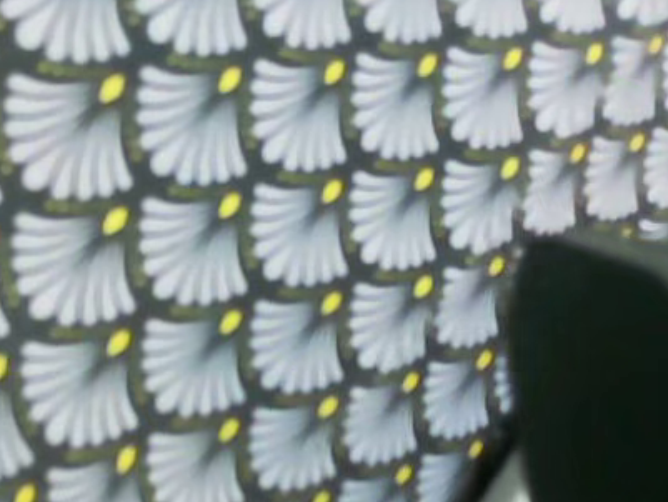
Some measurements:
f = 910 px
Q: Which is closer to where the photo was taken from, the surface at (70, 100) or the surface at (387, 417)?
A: The surface at (70, 100)
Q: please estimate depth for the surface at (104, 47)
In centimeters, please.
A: 18.3cm
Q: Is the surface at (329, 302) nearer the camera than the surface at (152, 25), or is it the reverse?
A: The surface at (152, 25)
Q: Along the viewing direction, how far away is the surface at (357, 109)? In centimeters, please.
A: 22.5cm
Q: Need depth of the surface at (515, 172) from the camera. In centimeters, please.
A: 25.8cm
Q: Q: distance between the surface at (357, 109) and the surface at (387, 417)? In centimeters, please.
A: 8.2cm
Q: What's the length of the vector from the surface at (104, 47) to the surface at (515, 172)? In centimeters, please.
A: 12.2cm
